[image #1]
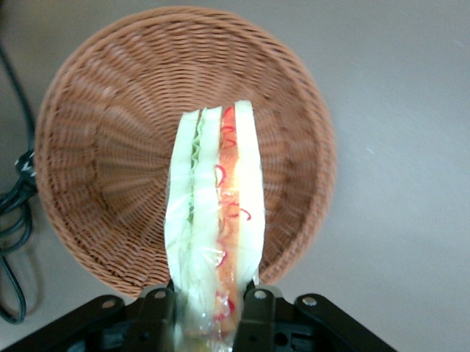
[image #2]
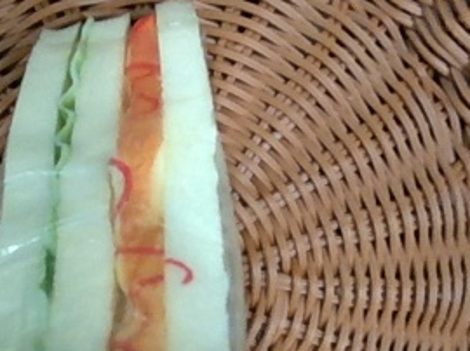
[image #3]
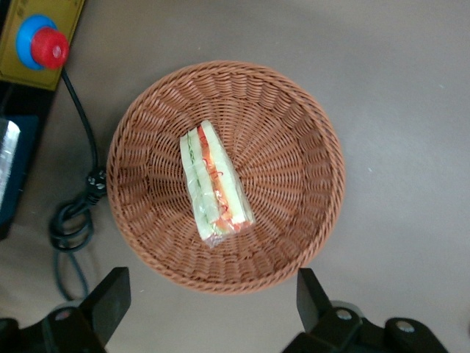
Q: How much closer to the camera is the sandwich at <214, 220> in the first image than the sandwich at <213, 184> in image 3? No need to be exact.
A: 17 cm
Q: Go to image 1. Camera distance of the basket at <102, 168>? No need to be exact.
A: approx. 32 cm
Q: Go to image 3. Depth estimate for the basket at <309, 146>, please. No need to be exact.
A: approx. 37 cm
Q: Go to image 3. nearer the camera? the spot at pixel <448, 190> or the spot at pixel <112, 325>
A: the spot at pixel <112, 325>
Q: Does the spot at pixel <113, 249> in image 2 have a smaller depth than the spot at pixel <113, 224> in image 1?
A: yes
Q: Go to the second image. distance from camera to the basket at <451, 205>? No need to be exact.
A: approx. 22 cm
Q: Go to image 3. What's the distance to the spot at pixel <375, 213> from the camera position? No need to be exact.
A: approx. 41 cm
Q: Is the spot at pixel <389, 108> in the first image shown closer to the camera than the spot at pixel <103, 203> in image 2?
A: no
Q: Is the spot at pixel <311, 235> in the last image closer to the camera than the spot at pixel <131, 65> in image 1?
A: no
